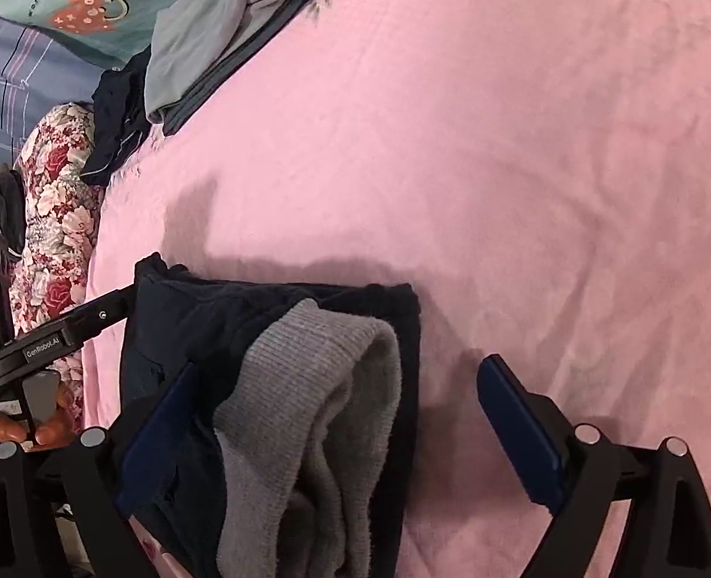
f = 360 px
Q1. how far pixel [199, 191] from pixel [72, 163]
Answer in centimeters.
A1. Approximately 47 centimeters

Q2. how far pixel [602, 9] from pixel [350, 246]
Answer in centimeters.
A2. Approximately 17 centimeters

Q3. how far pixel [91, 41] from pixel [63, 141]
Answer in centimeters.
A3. Approximately 21 centimeters

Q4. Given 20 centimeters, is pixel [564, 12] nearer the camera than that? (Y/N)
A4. Y

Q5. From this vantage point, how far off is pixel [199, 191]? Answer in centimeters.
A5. Approximately 29 centimeters

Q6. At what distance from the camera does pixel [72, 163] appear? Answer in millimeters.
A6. Approximately 497 millimeters

